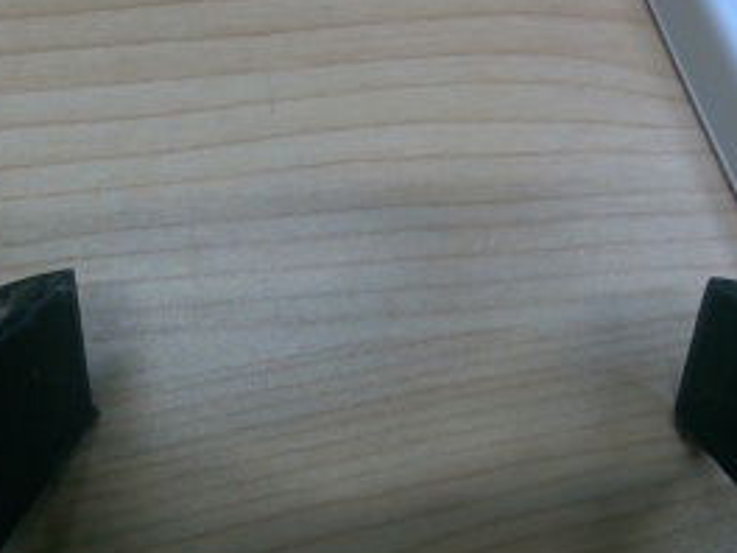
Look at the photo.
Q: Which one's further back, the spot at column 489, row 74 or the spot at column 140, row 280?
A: The spot at column 489, row 74.
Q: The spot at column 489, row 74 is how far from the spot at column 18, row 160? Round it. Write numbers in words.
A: Ten centimetres.
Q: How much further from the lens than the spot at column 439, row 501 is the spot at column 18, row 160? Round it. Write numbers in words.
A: Two centimetres.
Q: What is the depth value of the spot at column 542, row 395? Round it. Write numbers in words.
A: Ten centimetres.
